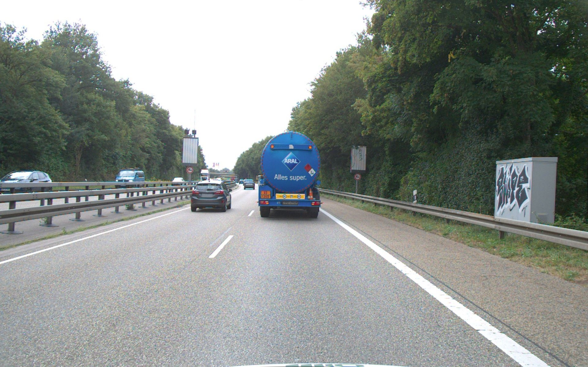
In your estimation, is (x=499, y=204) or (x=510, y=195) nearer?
(x=510, y=195)

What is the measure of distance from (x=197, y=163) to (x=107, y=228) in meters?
27.3

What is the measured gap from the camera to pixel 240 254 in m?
10.4

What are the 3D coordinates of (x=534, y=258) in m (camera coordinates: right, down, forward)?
(4.70, 1.49, 9.88)

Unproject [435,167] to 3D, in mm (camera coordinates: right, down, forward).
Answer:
(6319, -563, 22943)

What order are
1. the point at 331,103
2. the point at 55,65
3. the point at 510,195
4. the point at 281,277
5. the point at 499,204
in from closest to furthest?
the point at 281,277 < the point at 510,195 < the point at 499,204 < the point at 331,103 < the point at 55,65

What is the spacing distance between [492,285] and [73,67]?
203ft

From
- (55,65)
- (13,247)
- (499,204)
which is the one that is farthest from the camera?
(55,65)

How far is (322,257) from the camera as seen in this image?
33.1 feet

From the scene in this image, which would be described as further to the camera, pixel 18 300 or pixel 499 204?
pixel 499 204

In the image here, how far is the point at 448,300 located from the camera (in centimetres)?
660

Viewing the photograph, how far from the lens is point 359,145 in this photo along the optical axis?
43.1 metres

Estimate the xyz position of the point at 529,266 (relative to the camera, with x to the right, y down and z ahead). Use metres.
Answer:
(4.37, 1.55, 9.34)

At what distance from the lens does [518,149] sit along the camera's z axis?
17507mm

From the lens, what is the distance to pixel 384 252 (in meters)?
10.9

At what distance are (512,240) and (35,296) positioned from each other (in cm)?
1012

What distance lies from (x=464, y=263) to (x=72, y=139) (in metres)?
53.8

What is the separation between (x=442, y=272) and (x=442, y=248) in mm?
3241

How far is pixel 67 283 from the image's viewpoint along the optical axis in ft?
23.8

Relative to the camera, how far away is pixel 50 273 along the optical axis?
7.94 m

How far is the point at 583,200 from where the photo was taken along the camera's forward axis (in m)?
18.0

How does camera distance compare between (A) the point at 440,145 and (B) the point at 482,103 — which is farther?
(A) the point at 440,145

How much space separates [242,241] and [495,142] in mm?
9575
